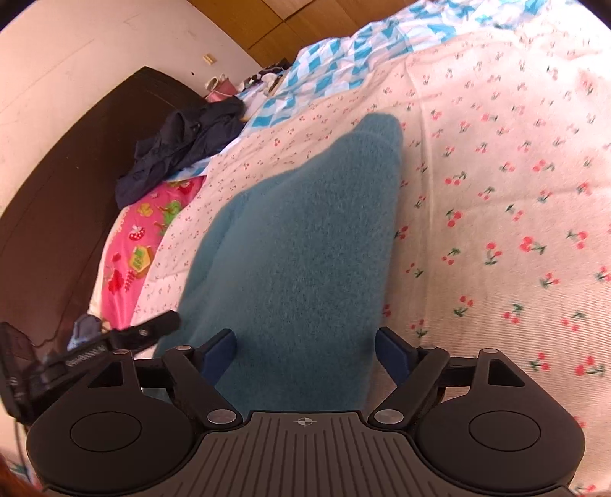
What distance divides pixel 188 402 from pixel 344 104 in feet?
1.61

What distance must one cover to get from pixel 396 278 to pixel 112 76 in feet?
5.12

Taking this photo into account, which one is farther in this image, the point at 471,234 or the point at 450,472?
the point at 471,234

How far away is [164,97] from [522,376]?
1478 millimetres

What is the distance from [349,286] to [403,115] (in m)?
0.25

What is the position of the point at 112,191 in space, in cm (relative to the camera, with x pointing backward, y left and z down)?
(-83.4, 70.4, -26.4)

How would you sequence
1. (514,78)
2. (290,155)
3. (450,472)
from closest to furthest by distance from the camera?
(450,472) → (514,78) → (290,155)

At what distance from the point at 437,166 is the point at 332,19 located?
6.452ft

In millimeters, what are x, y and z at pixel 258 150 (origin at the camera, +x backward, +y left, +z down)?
(-552, 101, -235)

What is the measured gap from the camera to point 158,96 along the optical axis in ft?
3.37

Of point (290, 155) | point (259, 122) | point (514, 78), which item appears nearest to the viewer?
point (514, 78)

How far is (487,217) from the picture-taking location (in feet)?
0.54

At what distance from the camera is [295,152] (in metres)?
0.42

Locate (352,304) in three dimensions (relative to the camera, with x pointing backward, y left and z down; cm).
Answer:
(-12.2, -2.0, 1.7)

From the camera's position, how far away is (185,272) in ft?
1.42

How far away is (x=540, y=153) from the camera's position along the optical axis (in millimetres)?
153

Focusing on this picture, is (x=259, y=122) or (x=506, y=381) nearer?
(x=506, y=381)

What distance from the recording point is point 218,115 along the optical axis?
791 mm

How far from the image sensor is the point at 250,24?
1.50m

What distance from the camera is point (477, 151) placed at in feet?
0.64

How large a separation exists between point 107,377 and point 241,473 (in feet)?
0.18

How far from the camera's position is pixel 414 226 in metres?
0.20

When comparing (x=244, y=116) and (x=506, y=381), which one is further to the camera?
(x=244, y=116)
